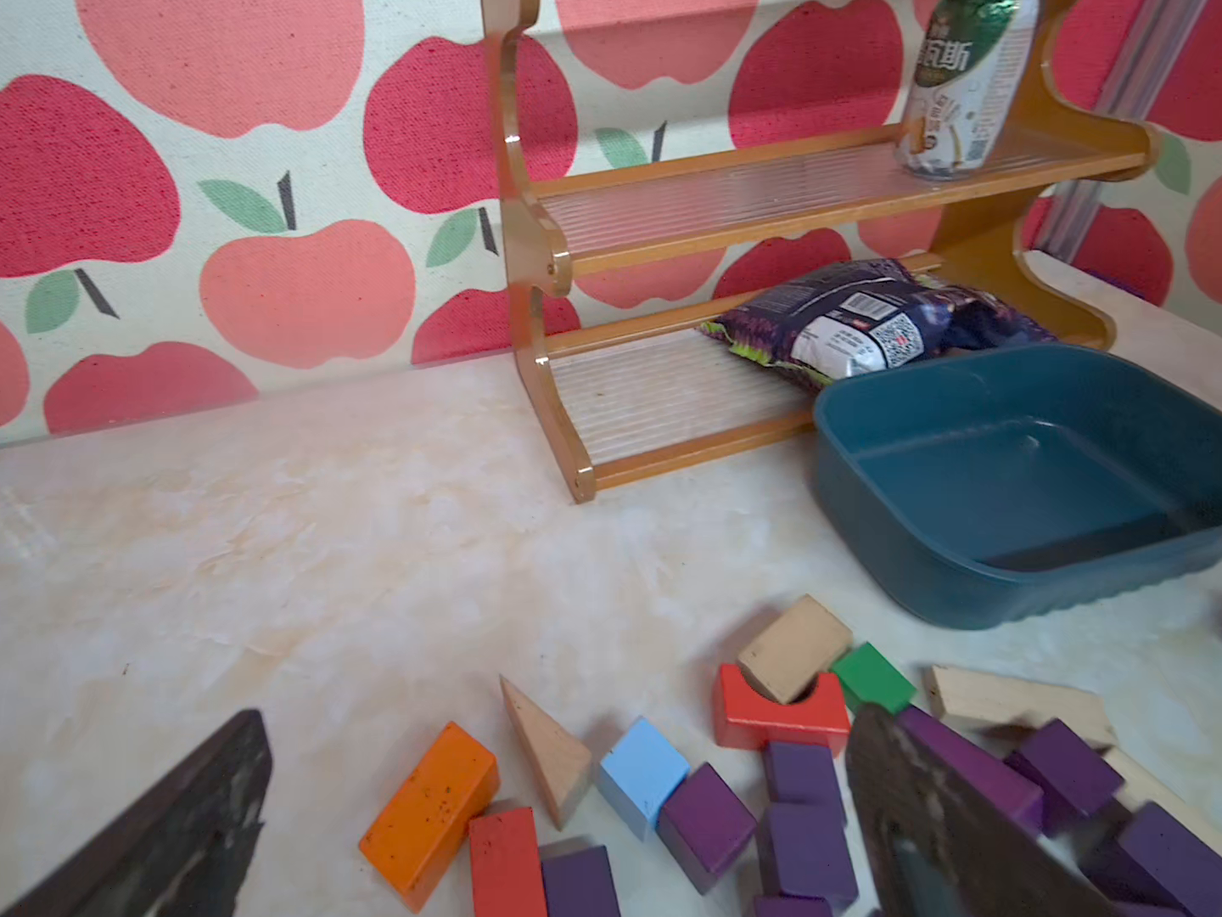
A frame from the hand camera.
[request] Suppose the picture is mirrored top-to-bottom. Is the light-blue cube at x=644, y=774 then to the right or left of the orange block at x=429, y=815?
[reply] right
[request] Which way would a fan aimed from the red arch-cut block at x=737, y=711 at the orange block at x=429, y=815 push the air, right or left as seen by the camera?
[reply] left
